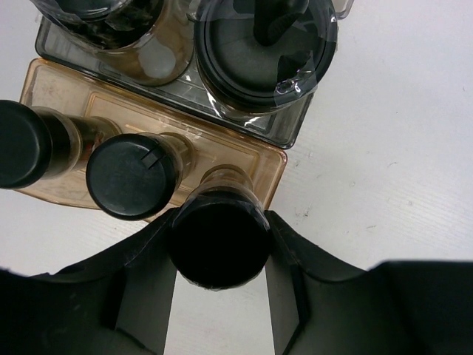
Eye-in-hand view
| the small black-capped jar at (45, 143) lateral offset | 8.1 cm to the left |
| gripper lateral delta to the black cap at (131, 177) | 4.0 cm to the left |
